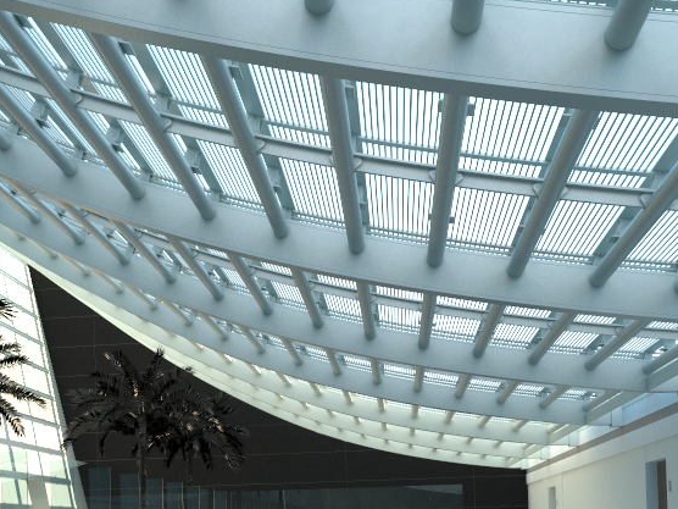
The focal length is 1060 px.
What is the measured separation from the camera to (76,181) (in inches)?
549

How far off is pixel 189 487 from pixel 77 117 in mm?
24181

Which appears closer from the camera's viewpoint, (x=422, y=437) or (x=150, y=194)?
(x=150, y=194)

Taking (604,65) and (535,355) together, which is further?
(535,355)

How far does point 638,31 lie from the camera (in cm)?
715

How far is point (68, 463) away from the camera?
2127 centimetres

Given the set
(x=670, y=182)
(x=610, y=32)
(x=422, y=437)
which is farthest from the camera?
(x=422, y=437)

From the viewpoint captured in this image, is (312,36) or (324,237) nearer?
(312,36)

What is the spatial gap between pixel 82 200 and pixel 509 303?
551 centimetres

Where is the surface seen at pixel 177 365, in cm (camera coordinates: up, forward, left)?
(-448, 4421, 669)

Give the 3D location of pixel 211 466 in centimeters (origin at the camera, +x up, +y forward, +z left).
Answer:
(-840, 4231, 509)

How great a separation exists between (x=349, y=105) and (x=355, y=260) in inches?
145

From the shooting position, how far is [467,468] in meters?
43.0

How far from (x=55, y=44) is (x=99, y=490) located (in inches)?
585

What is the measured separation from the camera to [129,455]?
1729 inches

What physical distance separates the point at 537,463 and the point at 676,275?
1083 inches

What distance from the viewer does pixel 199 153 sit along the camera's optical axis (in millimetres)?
12523

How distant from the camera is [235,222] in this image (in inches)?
539

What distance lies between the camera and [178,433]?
33.8 metres

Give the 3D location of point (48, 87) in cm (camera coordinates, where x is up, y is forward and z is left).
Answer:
(156, 1049, 276)

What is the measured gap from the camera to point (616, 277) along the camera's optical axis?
43.4ft

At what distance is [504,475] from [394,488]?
15.1ft

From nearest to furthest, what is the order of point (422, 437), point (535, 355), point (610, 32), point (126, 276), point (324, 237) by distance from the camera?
point (610, 32) < point (324, 237) < point (535, 355) < point (126, 276) < point (422, 437)
